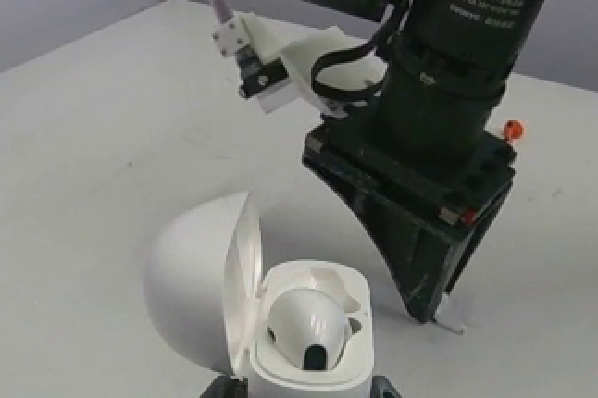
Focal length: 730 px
The span of the white earbud at [304, 321] from edge to edge is 0.5 in.
Looking through the camera, the charging case at [210, 297] is about 4.5 in away.
